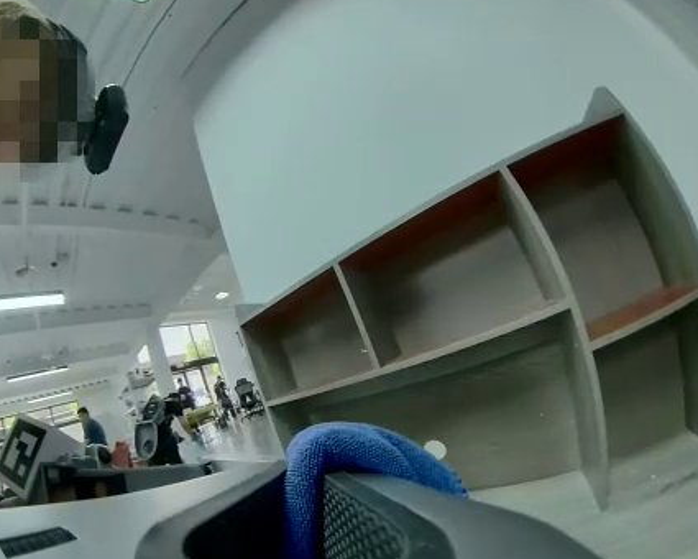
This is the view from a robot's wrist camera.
In camera coordinates, the spot at (475, 270) has a depth of 468 mm.
The real-world distance between the spot at (483, 357) and the spot at (475, 270) is approximately 162 mm.
The 3D distance between the spot at (130, 324) and the spot at (347, 413) comes to 3956 mm.
Ranking the spot at (130, 324) and the spot at (347, 413) by depth, the farther comes out as the spot at (130, 324).
